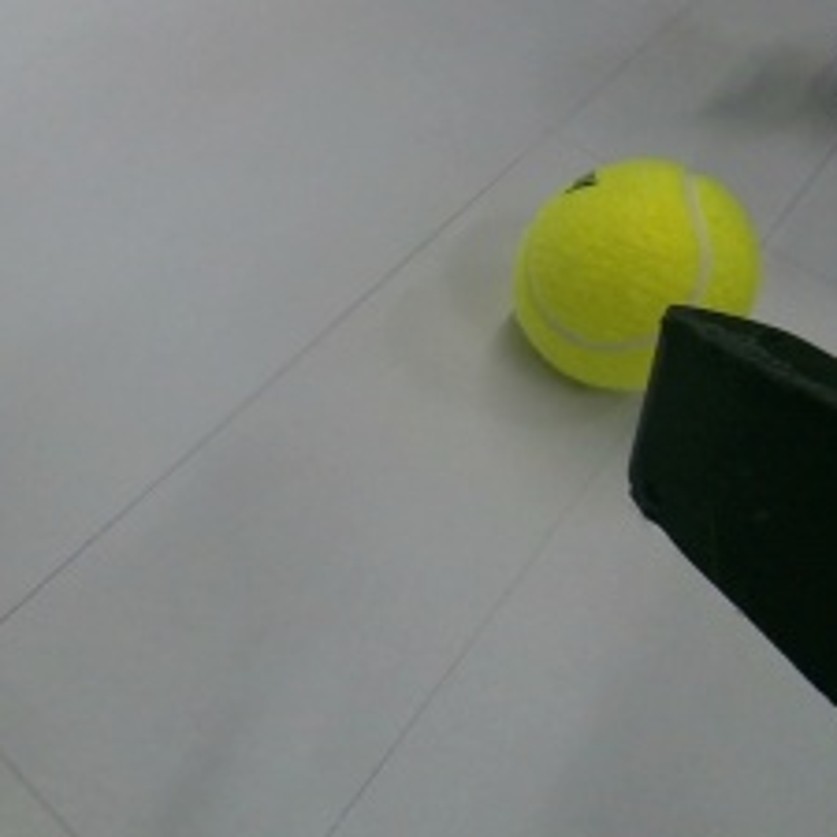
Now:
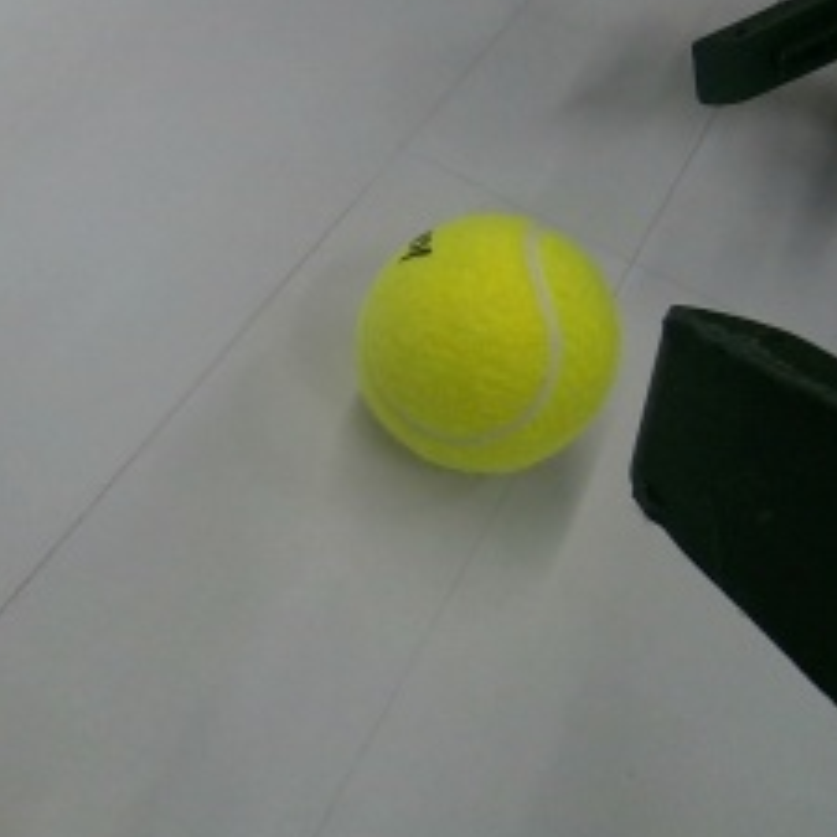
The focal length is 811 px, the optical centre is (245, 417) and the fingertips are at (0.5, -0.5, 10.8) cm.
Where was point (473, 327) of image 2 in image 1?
[633, 241]
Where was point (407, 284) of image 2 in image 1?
[573, 208]
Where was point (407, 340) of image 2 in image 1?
[570, 252]
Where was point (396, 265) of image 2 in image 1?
[561, 197]
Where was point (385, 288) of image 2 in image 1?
[550, 213]
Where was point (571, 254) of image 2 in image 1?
[724, 193]
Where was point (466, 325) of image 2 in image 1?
[627, 239]
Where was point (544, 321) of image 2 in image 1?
[698, 241]
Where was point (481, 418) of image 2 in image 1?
[631, 324]
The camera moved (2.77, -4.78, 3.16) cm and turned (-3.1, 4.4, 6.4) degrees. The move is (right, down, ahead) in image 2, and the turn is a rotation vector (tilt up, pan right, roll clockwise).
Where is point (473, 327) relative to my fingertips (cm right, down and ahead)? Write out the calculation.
Same point in image 1: (633, 241)
Lens distortion: small
Without the rotation = (633, 241) rotated by (3.1, -4.4, -6.4) degrees = (540, 163)
Shift in y = 163 − 327 = -164 px
Pixels from centre = 163 − 417 = -254 px
Depth = (focal length × move down − pixels from centre × move ahead) / shift = (811 × (-4.78) − (-254) × 3.16) / (-164) = (-3876.58 − (-802.64)) / (-164) = -3073.94 / (-164) = 18.7 cm
Right of the camera = (x − centre x) × depth / focal length = (473 − 245) × 18.7 / 811 = 5.3 cm
Down from the camera = (y − centre y) × depth / focal length = (327 − 417) × 18.7 / 811 = -2.1 cm
From the fingertips = (right, down, depth) − fingertips = (5.3, -2.1, 18.7) − (0.5, -0.5, 10.8) = (4.8, -1.6, 7.9) cm
Between the fingers? no
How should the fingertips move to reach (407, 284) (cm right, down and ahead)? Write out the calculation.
Same point in image 1: (573, 208)
Lens distortion: small
Without the rotation = (573, 208) rotated by (3.1, -4.4, -6.4) degrees = (480, 135)
Shift in y = 135 − 284 = -149 px
Pixels from centre = 135 − 417 = -282 px
Depth = (focal length × move down − pixels from centre × move ahead) / shift = (811 × (-4.78) − (-282) × 3.16) / (-149) = (-3876.58 − (-891.12)) / (-149) = -2985.46 / (-149) = 20.0 cm
Right of the camera = (x − centre x) × depth / focal length = (407 − 245) × 20.0 / 811 = 4.0 cm
Down from the camera = (y − centre y) × depth / focal length = (284 − 417) × 20.0 / 811 = -3.3 cm
From the fingertips = (right, down, depth) − fingertips = (4.0, -3.3, 20.0) − (0.5, -0.5, 10.8) = (3.5, -2.8, 9.2) cm
Between the fingers? no
